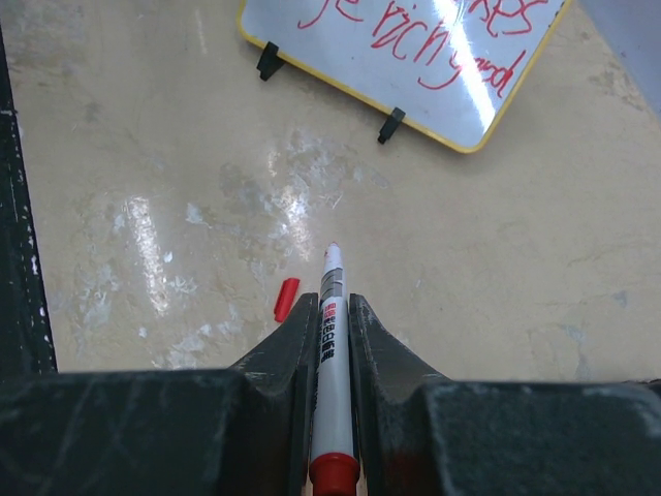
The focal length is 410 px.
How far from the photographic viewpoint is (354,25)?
1.343 feet

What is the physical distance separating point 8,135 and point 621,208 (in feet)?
2.11

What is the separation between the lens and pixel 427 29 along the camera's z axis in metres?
0.40

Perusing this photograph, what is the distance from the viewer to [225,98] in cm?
43.5

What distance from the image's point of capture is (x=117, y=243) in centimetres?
37.3

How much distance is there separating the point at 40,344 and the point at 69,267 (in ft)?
0.23

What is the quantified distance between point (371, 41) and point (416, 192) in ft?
0.52

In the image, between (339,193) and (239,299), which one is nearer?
(239,299)

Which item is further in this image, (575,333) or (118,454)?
(575,333)

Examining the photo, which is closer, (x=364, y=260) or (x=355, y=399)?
(x=355, y=399)

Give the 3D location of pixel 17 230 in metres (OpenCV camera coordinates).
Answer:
(-0.291, -0.021, 0.363)

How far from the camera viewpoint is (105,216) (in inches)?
14.94

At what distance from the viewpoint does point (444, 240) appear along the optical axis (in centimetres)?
41.1

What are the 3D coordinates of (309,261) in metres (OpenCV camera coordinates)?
(-0.028, 0.007, 0.388)

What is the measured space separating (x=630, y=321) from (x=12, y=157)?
0.63 metres

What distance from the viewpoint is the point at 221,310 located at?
364 mm

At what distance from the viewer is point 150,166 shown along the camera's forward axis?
0.40 m

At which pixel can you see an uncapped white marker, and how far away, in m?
[331,311], 0.133 m
